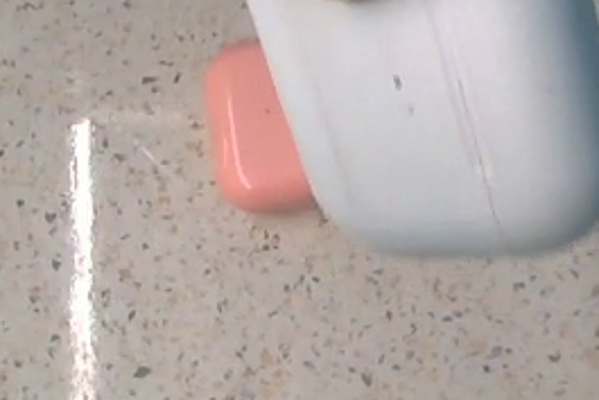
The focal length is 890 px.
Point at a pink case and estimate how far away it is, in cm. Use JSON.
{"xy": [256, 138], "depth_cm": 28.5}
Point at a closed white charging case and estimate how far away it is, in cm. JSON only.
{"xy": [444, 41], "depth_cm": 10.2}
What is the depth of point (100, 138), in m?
0.311
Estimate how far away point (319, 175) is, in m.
0.116
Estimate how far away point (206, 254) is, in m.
0.294
